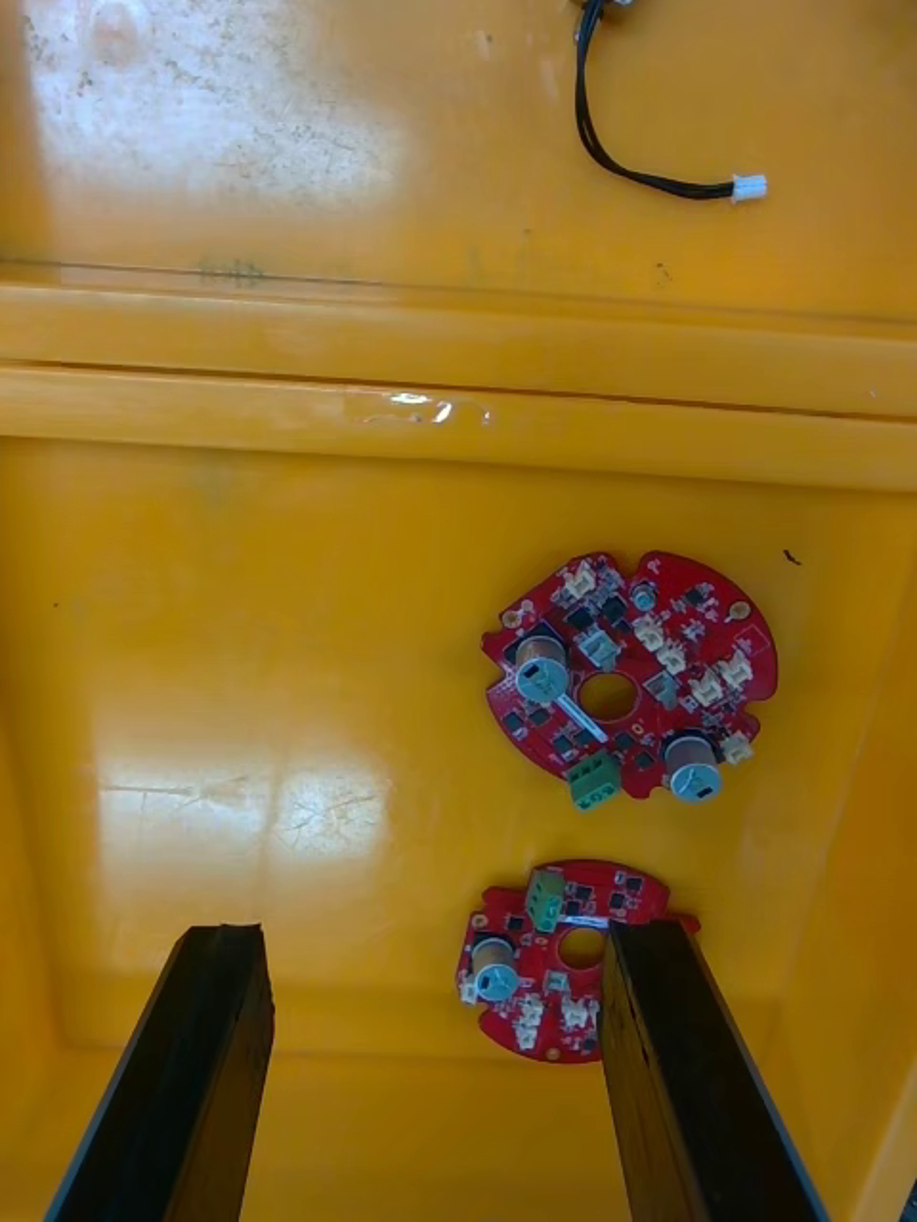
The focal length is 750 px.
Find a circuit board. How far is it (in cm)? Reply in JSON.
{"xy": [688, 646], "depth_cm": 23.4}
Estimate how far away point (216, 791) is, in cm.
27.0
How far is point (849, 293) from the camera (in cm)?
20.9
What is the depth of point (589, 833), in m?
0.277
